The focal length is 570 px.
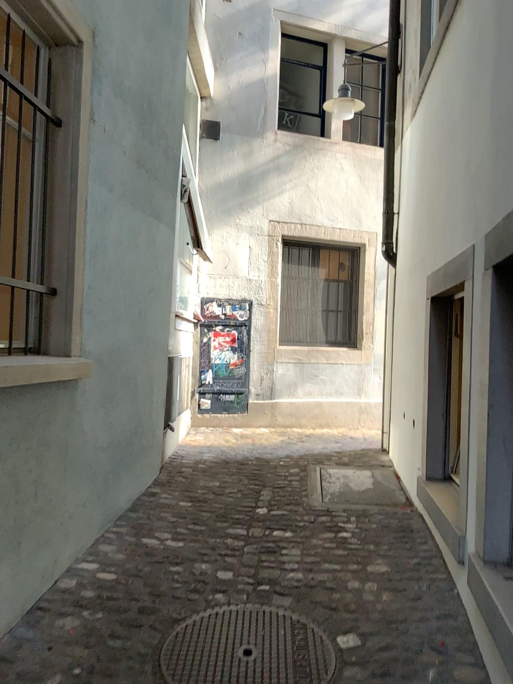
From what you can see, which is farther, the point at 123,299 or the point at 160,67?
the point at 160,67

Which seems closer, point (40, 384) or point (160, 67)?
point (40, 384)

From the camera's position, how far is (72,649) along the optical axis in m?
2.19

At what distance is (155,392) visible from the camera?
14.1ft

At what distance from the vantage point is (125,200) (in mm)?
3418

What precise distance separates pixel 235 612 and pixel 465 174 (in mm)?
2279

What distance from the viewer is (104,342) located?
10.4 feet

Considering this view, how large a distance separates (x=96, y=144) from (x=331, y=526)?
2.58m

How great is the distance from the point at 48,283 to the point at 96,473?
111 cm

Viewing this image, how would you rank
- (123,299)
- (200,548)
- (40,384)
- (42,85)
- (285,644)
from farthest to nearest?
(123,299) → (200,548) → (42,85) → (40,384) → (285,644)

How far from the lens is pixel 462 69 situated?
290 cm

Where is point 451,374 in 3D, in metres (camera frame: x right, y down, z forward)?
(1.13, 0.20, 3.33)

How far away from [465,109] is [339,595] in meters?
2.40

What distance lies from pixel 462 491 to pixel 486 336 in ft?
2.18

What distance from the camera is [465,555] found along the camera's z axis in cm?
224

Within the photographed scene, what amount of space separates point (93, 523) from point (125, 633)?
0.92 metres

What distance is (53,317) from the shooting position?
2688 mm

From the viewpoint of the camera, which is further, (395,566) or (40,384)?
(395,566)

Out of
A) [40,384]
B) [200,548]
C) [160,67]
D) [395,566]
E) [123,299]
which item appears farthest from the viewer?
[160,67]

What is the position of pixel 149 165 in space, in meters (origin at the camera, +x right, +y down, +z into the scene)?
(-0.73, -1.18, 3.85)

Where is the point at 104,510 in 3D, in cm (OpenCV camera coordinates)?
(-89, 99, 331)

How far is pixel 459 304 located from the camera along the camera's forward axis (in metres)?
3.22

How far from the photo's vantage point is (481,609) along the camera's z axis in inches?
78.6
